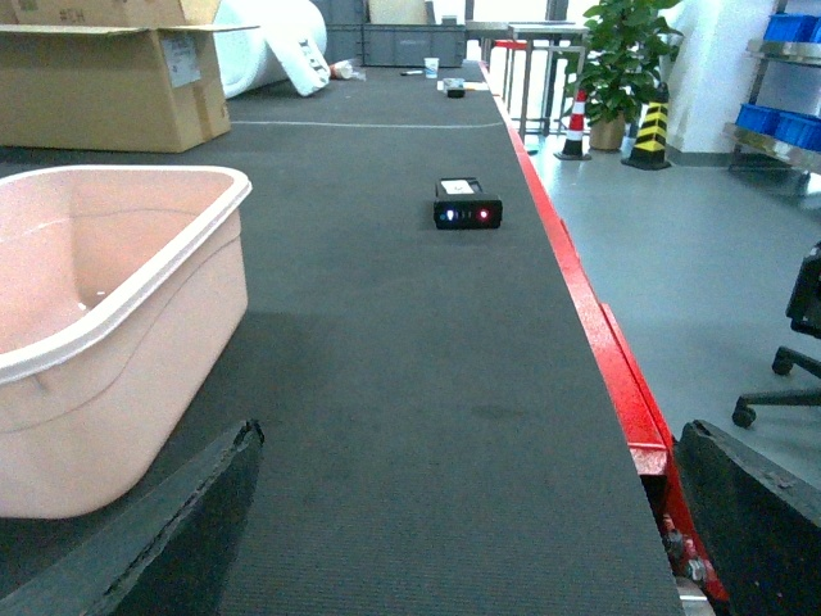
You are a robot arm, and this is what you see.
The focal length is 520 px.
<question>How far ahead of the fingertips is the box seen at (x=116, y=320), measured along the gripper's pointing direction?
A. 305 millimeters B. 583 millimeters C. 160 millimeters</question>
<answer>C. 160 millimeters</answer>
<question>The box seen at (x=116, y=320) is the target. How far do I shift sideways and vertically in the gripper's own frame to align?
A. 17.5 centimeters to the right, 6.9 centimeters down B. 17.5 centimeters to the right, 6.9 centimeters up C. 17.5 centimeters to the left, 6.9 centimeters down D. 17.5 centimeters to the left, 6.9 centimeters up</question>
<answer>C. 17.5 centimeters to the left, 6.9 centimeters down</answer>
